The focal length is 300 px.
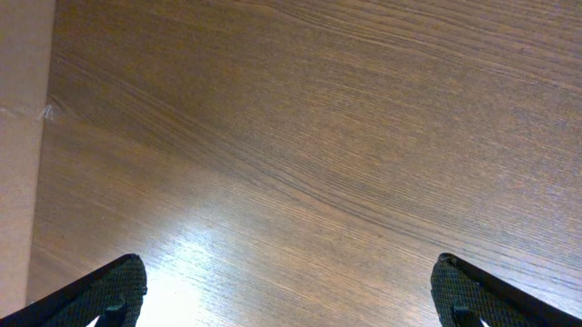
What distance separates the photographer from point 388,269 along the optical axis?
0.297 m

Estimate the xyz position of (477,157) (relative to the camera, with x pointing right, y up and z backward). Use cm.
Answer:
(16.6, 0.6, -26.2)

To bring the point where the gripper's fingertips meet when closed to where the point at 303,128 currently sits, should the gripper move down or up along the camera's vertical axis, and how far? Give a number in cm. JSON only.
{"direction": "up", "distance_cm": 7.0}

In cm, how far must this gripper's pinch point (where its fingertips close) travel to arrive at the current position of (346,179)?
20.7

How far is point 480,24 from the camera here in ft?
0.810

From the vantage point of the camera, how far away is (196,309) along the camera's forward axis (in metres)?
0.364

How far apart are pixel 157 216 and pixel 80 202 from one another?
120 mm

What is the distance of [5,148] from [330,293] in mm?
475

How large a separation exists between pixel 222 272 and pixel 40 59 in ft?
1.148

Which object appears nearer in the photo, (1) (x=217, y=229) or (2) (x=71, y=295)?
(2) (x=71, y=295)

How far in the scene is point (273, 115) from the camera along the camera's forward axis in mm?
303

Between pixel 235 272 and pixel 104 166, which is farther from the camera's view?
pixel 104 166

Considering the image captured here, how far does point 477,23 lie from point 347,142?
5.82 inches

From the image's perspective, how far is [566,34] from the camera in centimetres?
23.4

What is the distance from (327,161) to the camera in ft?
0.971

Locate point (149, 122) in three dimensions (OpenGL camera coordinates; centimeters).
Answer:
(-16.5, 4.9, -34.0)

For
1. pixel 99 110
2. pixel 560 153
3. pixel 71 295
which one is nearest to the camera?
pixel 71 295

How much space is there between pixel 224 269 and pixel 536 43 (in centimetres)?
37.2

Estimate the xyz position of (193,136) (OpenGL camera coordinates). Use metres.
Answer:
(-0.110, 0.031, -0.329)

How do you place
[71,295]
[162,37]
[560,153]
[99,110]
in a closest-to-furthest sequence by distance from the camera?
[71,295]
[560,153]
[162,37]
[99,110]

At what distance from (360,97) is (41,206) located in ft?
1.469

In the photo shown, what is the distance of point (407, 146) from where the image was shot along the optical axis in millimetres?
275

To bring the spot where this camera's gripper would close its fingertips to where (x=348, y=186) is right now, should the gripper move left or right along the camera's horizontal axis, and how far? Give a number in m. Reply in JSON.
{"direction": "right", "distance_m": 0.057}

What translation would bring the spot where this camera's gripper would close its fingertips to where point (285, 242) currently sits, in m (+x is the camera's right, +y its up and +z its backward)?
(-0.007, -0.051, -0.225)

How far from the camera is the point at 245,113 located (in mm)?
310

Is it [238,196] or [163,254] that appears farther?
[163,254]

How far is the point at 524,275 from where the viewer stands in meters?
0.267
